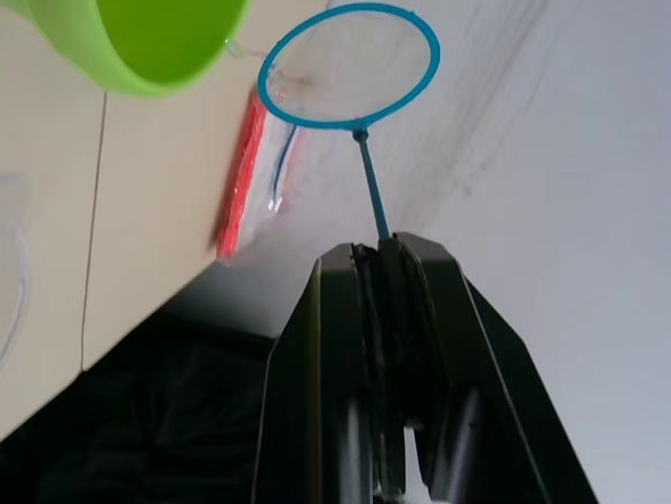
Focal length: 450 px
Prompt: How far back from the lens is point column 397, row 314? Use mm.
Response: approximately 71 mm

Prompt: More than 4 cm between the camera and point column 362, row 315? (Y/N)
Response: Y

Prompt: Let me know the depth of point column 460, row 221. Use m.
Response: approximately 0.676 m

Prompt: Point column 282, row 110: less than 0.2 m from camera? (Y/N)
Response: Y

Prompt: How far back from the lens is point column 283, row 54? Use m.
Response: approximately 0.188 m

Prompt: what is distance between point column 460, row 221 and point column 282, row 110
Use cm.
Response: approximately 55.8 cm

